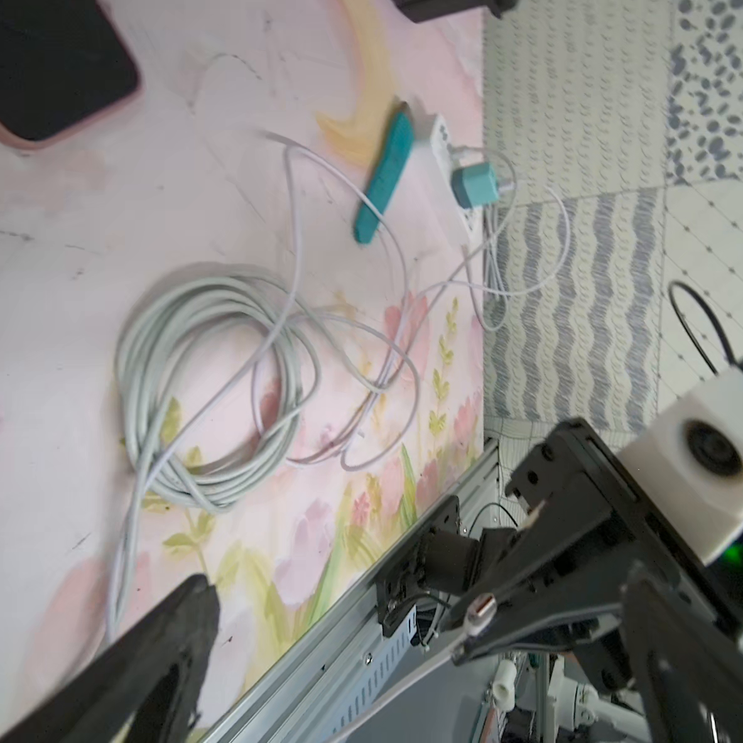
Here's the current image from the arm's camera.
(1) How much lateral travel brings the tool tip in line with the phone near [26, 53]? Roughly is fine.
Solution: Around 6 inches left.
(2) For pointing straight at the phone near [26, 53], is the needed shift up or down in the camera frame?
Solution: Up, in its own frame.
